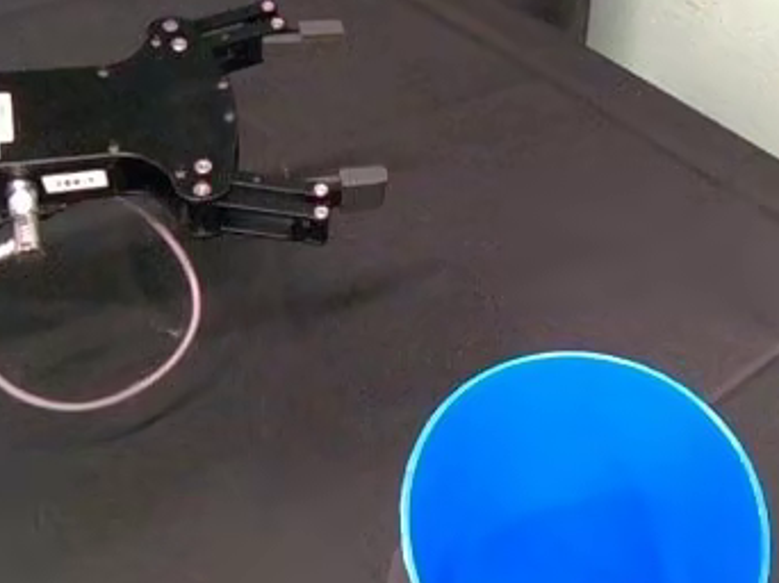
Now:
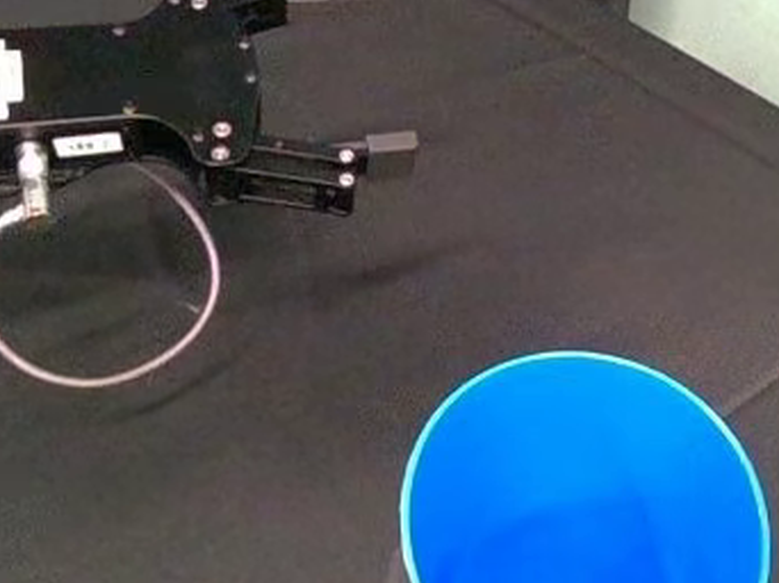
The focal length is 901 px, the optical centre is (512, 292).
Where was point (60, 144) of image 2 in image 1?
[48, 181]
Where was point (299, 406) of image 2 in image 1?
[278, 425]
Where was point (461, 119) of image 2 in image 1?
[428, 145]
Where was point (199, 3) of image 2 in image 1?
[179, 45]
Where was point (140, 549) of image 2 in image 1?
[128, 565]
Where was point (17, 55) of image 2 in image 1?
[6, 97]
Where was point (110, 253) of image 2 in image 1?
[91, 280]
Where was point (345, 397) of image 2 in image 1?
[321, 415]
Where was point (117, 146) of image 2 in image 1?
[102, 183]
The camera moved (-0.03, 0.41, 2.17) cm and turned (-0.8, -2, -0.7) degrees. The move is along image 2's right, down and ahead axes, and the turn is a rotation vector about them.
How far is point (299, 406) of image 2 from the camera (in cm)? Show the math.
In image 1: (278, 425)
Lens distortion: small
With the camera's turn undone = (278, 425) rotated by (0.8, 2, 0.7) degrees = (310, 408)
Shift in x = 310 - 299 = 11 px
Pixels from centre = 310 - 512 = -202 px
Depth = (focal length * move right - pixels from centre * move ahead) / shift = (901 * (-0.03) - (-202) * 2.17) / 11 = (-27.03 - (-438.34)) / 11 = 411.31 / 11 = 37.4 cm
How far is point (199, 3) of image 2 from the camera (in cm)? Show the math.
In image 1: (179, 45)
Lens distortion: small
With the camera's turn undone = (179, 45) rotated by (0.8, 2, 0.7) degrees = (216, 31)
Shift in y = 31 - 3 = 28 px
Pixels from centre = 31 - 292 = -261 px
Depth = (focal length * move down - pixels from centre * move ahead) / shift = (901 * 0.41 - (-261) * 2.17) / 28 = (369.41 - (-566.37)) / 28 = 935.78 / 28 = 33.4 cm
